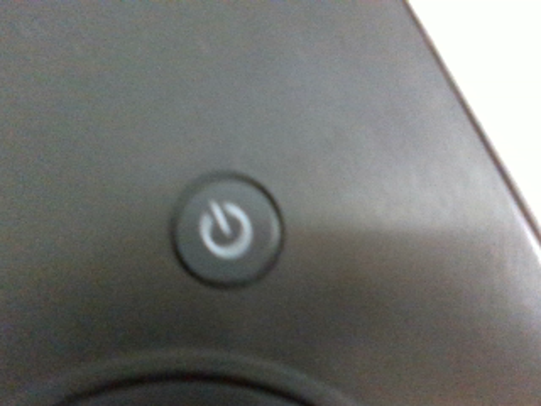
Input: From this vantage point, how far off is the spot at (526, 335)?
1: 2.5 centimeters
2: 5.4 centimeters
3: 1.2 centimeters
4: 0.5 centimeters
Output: 2
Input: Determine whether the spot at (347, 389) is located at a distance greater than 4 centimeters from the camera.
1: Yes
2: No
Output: 1
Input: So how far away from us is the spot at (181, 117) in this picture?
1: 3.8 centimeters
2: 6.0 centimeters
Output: 2
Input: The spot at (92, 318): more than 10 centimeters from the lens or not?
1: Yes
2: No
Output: 2
